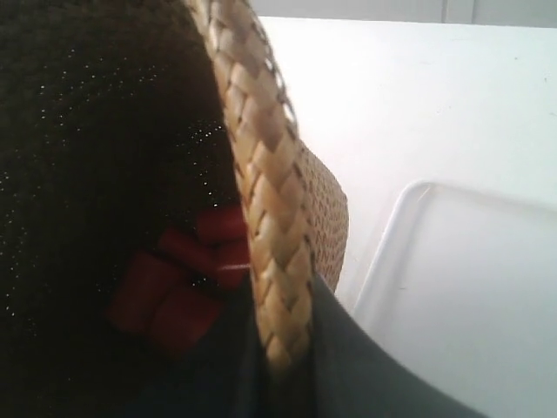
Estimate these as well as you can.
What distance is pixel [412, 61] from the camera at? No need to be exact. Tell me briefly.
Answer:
Roughly 52cm from the viewpoint.
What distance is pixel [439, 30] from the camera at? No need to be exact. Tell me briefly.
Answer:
Roughly 54cm from the viewpoint.
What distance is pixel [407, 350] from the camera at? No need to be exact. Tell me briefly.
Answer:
Roughly 34cm from the viewpoint.
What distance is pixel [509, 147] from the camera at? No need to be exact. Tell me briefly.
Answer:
Roughly 42cm from the viewpoint.
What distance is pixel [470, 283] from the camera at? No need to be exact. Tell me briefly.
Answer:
Roughly 35cm from the viewpoint.
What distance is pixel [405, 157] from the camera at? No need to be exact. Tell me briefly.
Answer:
Roughly 44cm from the viewpoint.
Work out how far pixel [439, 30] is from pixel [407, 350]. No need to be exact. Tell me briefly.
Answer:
roughly 40cm
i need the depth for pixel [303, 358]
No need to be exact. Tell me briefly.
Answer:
About 8cm from the camera.
